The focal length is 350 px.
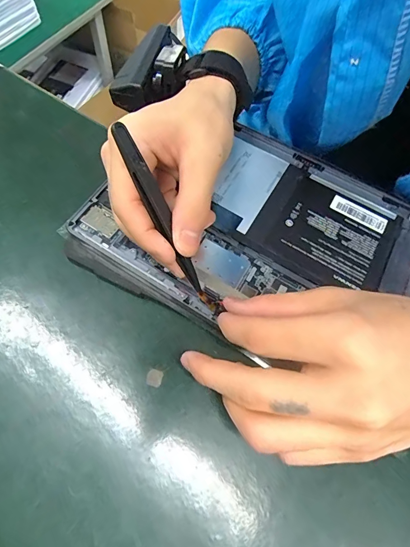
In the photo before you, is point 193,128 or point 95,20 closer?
point 193,128

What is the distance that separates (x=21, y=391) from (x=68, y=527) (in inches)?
3.14

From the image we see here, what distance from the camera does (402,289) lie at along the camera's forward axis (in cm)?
26.8

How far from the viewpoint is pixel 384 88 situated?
219 millimetres

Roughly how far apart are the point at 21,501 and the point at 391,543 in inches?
8.19

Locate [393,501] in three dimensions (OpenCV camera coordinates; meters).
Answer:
(0.107, 0.128, 0.229)

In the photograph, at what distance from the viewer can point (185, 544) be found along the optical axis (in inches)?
8.37

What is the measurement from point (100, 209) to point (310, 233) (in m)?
0.162

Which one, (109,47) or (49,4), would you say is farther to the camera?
(109,47)

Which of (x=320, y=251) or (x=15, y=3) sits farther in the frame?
(x=15, y=3)

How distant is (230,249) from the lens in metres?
0.265

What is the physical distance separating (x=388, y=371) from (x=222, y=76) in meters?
0.207

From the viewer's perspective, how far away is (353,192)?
0.297 m

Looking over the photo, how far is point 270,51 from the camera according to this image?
296 millimetres

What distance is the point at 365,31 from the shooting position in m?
0.197

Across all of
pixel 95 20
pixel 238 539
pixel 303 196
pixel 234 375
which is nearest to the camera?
pixel 234 375

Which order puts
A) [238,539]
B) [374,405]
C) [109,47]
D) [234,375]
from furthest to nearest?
[109,47] > [238,539] > [234,375] > [374,405]

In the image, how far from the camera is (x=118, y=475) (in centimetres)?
22.2

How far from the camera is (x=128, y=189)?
199 mm

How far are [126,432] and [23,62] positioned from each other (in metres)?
0.721

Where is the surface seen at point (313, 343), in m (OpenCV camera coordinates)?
(0.048, 0.031, 0.170)

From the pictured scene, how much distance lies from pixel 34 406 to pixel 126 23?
0.954 m

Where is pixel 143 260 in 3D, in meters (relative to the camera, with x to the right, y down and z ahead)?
(-0.045, -0.011, 0.254)
